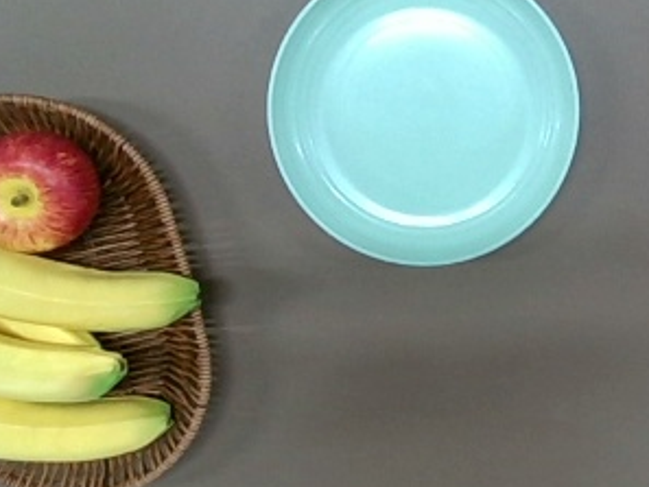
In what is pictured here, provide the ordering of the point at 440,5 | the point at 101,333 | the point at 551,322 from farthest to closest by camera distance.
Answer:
the point at 101,333
the point at 551,322
the point at 440,5

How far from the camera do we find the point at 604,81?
1.739 ft

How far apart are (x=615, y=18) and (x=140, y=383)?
15.88 inches

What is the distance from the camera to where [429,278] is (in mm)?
577

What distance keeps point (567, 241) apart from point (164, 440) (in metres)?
0.304

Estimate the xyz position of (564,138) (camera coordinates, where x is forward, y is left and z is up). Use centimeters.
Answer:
(52.5, -15.4, 6.7)

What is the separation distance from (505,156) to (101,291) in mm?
269

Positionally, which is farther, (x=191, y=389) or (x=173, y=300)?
(x=191, y=389)

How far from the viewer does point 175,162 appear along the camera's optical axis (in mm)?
590

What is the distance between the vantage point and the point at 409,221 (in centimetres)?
56.3

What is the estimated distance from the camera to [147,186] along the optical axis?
56.1cm

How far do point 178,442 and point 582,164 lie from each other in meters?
0.330

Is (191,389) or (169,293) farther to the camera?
(191,389)

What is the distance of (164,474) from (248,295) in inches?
5.86

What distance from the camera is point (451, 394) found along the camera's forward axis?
1.943ft

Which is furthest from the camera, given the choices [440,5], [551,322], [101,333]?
[101,333]

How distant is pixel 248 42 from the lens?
565 mm

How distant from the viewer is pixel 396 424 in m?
0.604

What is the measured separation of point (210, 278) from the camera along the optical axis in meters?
0.604

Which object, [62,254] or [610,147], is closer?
[610,147]

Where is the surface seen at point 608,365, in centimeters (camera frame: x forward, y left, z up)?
(56.9, -19.7, -8.5)

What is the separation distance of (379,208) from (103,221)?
18.5 cm

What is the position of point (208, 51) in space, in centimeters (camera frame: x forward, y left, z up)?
(57.1, 7.4, 12.7)
